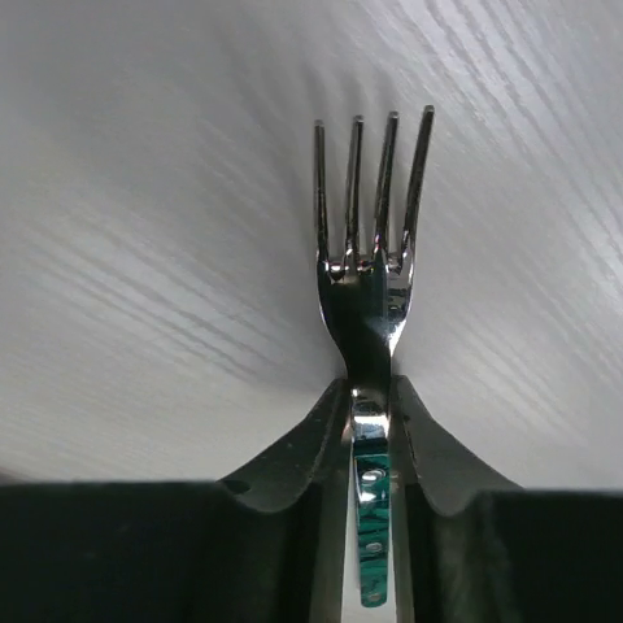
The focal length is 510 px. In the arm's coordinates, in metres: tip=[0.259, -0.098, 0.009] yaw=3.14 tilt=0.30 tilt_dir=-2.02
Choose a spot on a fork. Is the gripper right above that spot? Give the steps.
Fork: at (365, 291)
Going straight down, the gripper lands at: (368, 384)
Gap right in the picture ~ -0.001 m
Gap up in the picture ~ 0.036 m
Picture right, in the arm's axes = (cos(yaw), sin(yaw)) = (cos(3.14), sin(3.14)) = (-1.000, 0.002)
Picture up, in the arm's axes = (-sin(yaw), cos(yaw)) = (-0.002, -1.000)
Move = gap right * picture right + gap up * picture up = -0.001 * (-1.000, 0.002) + 0.036 * (-0.002, -1.000) = (0.001, -0.036) m
New position = tip + move = (0.259, -0.098) + (0.001, -0.036) = (0.260, -0.134) m
Distance to move = sqrt(0.001**2 + (-0.036)**2) = 0.036 m
Lined up (within 0.02 m)? 0.036 >= 0.02, so no
